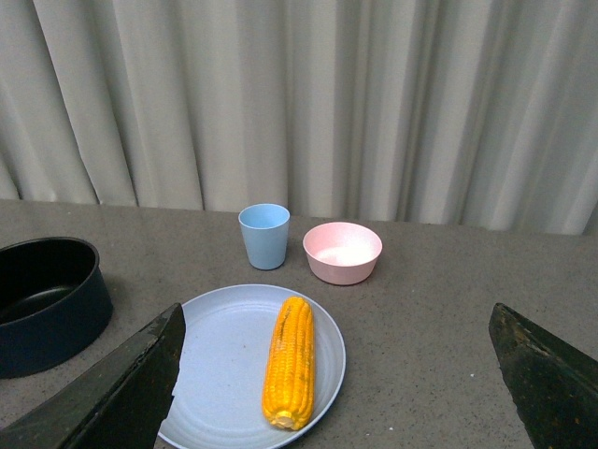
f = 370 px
What's the approach distance from the fingertips to the corn? Around 15.2 centimeters
left or right for the plate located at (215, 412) Left
How far do the fingertips need to slide left or right to match up with the corn? 1.7 centimeters left
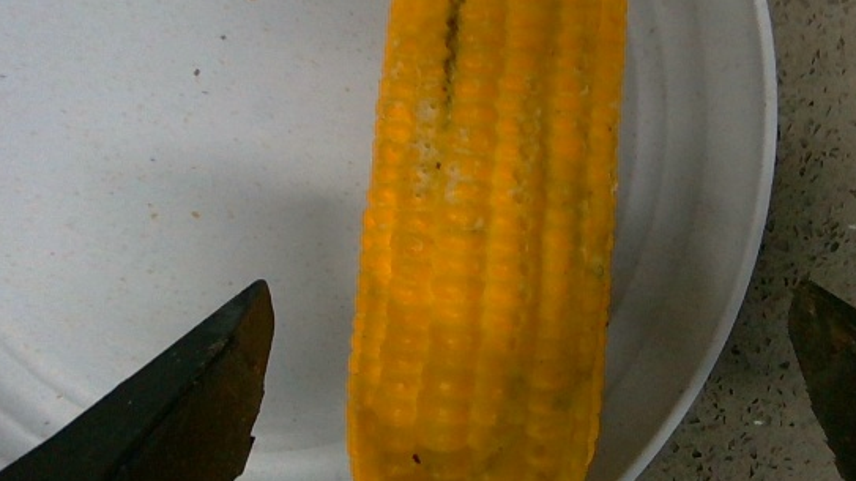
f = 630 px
How far do the fingertips need to slide left or right to match up with the corn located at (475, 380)? 0.7 centimeters left
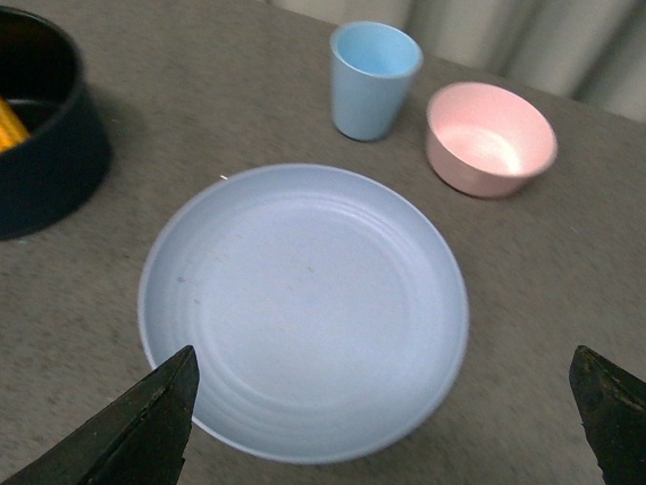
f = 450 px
How far do the fingertips need to slide left or right to match up with the corn? 25.3 centimeters left
